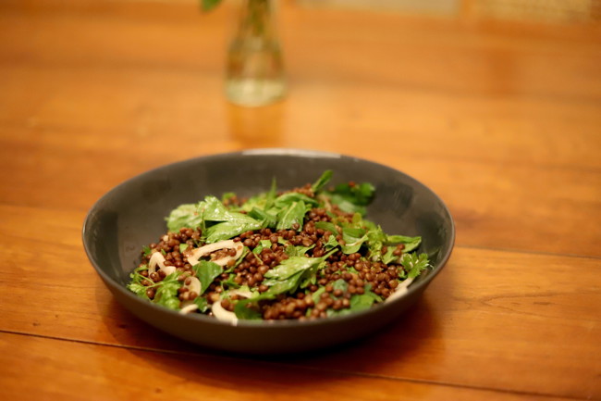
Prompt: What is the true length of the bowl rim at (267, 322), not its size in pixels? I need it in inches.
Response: ~8.6 in

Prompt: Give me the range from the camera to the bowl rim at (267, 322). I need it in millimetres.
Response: ~562 mm

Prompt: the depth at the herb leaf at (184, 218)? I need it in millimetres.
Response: ~704 mm

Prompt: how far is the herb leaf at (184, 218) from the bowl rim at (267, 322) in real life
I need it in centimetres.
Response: ~16.5 cm

